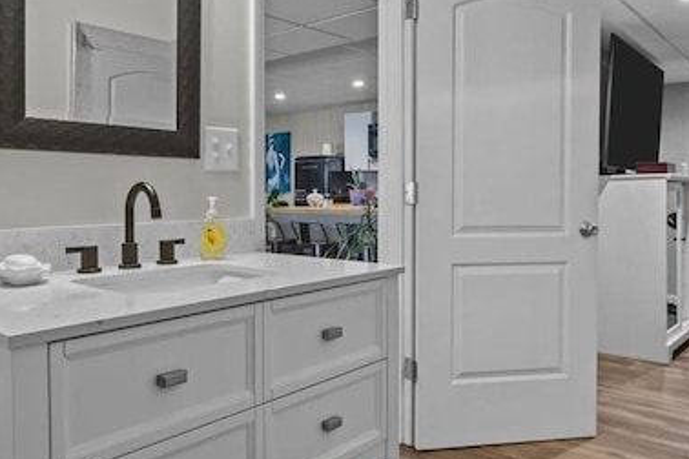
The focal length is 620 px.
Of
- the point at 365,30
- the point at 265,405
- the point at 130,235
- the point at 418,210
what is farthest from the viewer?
the point at 365,30

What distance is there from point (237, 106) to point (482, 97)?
113 cm

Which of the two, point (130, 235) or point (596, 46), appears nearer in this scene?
point (130, 235)

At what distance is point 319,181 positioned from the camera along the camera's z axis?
23.8 feet

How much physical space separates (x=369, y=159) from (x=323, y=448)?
700 centimetres

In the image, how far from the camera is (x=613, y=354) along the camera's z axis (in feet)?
14.0

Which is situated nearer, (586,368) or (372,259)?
(586,368)

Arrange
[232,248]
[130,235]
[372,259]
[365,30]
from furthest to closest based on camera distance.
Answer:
[365,30], [372,259], [232,248], [130,235]

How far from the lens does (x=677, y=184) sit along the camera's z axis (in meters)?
4.60

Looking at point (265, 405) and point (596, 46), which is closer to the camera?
point (265, 405)

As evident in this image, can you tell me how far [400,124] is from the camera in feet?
8.41

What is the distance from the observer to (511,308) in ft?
8.62

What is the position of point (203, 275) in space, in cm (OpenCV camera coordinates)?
(-36, 12, 156)

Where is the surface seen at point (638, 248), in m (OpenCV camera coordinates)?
(1.91, 0.12, 4.15)

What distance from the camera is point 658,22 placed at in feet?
13.7

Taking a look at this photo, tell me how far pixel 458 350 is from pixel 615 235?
7.21 feet

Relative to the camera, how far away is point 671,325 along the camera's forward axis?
463 centimetres

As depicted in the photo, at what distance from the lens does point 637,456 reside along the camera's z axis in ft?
8.38

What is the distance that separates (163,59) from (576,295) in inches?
76.4

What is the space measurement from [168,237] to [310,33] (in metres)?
3.58

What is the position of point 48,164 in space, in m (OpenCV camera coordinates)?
(-0.70, -0.15, 1.42)

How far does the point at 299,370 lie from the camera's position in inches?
50.5

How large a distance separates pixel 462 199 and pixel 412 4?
82 centimetres
